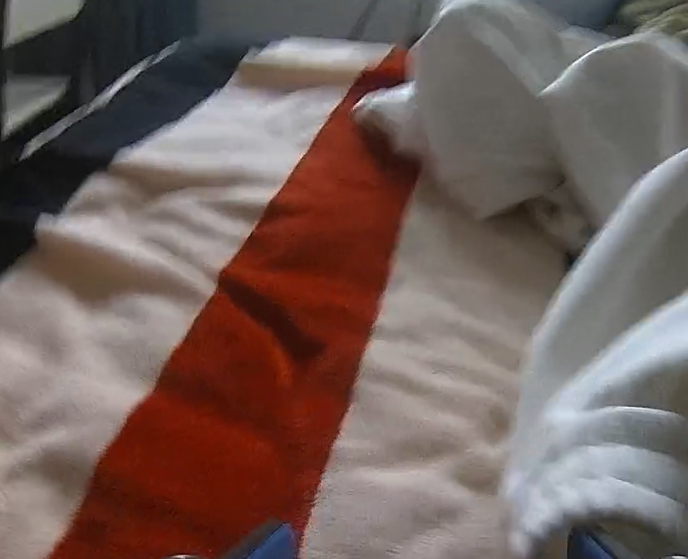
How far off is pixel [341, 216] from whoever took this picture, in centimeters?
40.1 centimeters.

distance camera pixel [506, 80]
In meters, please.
0.434 meters.

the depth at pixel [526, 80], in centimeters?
42.8 centimeters.

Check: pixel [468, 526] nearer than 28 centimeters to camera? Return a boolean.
True

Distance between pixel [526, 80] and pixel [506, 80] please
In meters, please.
0.015 meters.

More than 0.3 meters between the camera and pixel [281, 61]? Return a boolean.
True

